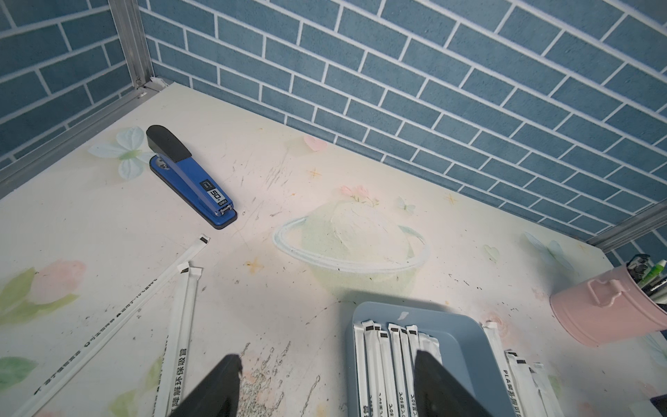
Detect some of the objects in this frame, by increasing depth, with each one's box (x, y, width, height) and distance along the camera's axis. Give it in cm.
blue stapler: [146, 125, 91, 104], 30.5 cm
blue-gray plastic tray: [345, 302, 170, 115], 31.2 cm

